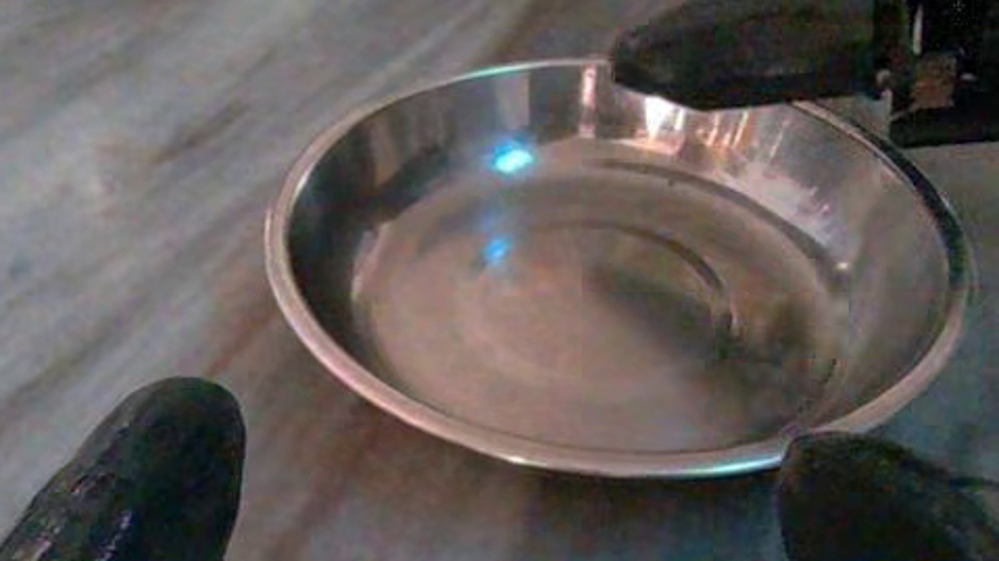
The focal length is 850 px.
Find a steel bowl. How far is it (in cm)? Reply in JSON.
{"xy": [570, 272], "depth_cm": 22.3}
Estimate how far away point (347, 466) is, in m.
0.178
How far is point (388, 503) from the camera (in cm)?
17.1
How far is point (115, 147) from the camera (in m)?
0.274
